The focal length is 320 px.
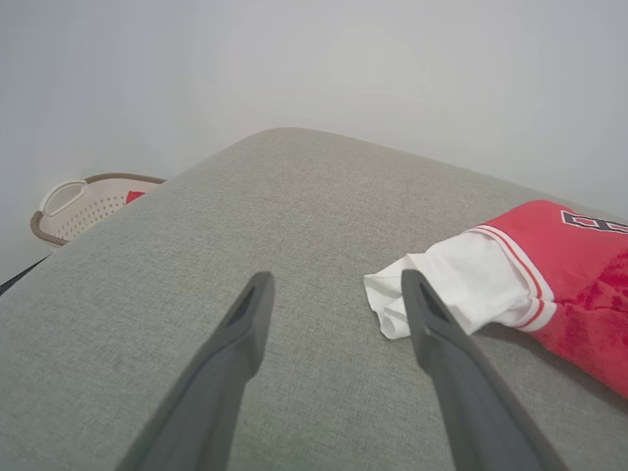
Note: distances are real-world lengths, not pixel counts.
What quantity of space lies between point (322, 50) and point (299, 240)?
1.557ft

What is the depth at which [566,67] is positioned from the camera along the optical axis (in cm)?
48.1

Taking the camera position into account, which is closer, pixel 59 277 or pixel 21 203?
pixel 59 277

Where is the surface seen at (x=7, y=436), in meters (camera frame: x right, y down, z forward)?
(-0.168, 0.110, 0.179)

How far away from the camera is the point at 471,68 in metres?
0.531

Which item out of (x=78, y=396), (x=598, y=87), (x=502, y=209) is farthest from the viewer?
(x=598, y=87)

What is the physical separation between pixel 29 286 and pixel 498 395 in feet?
0.999

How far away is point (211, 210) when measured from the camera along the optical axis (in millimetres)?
311

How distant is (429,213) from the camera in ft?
1.023

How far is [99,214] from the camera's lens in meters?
0.727

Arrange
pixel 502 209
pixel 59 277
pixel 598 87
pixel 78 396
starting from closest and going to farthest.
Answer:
pixel 78 396 < pixel 59 277 < pixel 502 209 < pixel 598 87

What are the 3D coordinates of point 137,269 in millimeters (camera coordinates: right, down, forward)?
(-134, 25, 254)

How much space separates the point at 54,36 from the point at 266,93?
363 millimetres

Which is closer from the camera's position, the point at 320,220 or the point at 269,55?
the point at 320,220

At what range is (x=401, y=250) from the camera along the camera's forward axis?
27.4 centimetres

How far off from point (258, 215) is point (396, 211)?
0.134 metres

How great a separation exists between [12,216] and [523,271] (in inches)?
28.84

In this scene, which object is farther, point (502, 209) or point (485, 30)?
point (485, 30)

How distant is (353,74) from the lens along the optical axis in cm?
60.3

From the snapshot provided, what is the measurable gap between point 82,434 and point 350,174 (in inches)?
12.26

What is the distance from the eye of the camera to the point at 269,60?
637mm

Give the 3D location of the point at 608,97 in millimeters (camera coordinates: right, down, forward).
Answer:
(505, -237, 486)

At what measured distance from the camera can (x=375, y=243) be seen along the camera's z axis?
0.280 meters
